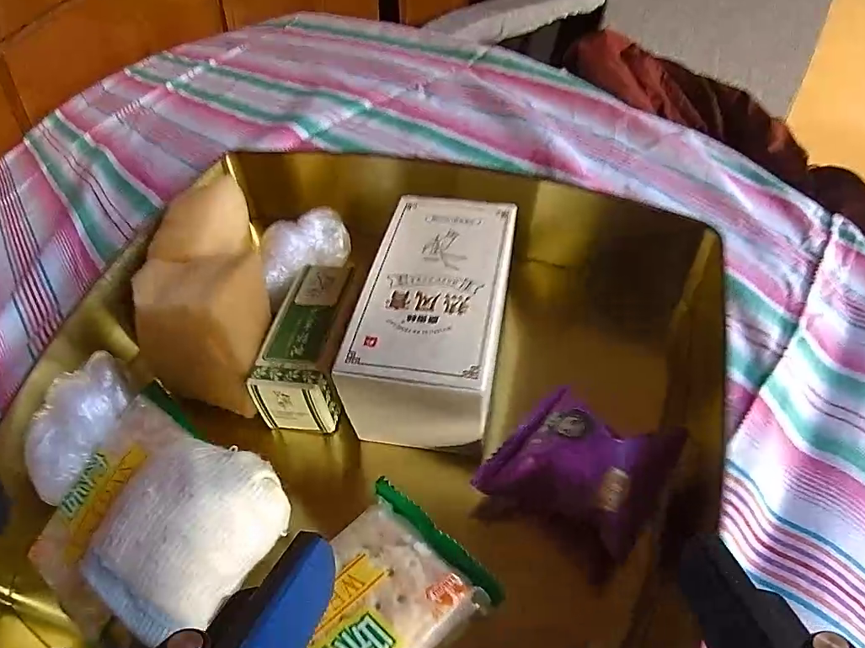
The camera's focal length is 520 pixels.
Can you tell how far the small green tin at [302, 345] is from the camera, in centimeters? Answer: 19.4 centimeters.
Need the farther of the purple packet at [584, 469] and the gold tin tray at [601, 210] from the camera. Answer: The gold tin tray.
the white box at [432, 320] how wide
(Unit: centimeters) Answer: 5.4 centimeters.
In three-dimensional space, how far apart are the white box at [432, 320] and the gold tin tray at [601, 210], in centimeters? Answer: 10.3 centimeters.
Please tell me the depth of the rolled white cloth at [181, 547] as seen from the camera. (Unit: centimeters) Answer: 13.3 centimeters.
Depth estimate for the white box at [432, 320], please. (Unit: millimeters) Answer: 177 millimeters.
